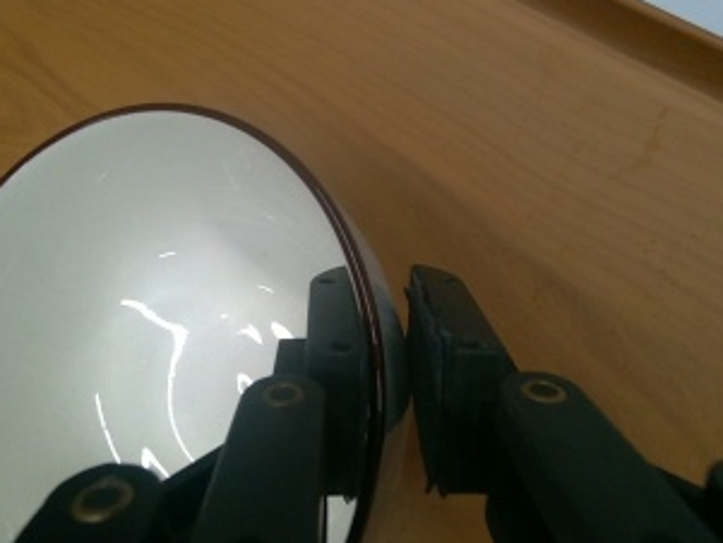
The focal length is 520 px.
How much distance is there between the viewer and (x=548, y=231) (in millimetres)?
150

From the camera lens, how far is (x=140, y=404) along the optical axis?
0.128m

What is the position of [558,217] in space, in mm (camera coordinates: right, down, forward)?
(55, -15, 150)

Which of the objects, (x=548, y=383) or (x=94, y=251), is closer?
(x=548, y=383)

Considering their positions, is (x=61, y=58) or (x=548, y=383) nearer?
(x=548, y=383)

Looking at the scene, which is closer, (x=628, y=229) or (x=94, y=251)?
(x=94, y=251)

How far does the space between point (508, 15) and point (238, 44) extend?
0.087 m

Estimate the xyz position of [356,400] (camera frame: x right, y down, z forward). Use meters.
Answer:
(-0.001, 0.017, 0.069)

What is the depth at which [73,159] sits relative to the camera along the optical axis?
0.318 feet

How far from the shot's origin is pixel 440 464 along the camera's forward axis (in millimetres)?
74

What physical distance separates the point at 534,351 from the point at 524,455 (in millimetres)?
91

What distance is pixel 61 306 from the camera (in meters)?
0.115

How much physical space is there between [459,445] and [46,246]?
92 mm

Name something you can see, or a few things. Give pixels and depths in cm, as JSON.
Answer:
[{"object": "bowl", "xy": [128, 349], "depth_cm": 12.6}]

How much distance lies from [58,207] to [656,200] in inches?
5.81

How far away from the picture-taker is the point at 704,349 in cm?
13.9

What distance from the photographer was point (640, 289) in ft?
0.470

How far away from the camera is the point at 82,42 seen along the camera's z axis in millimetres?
188
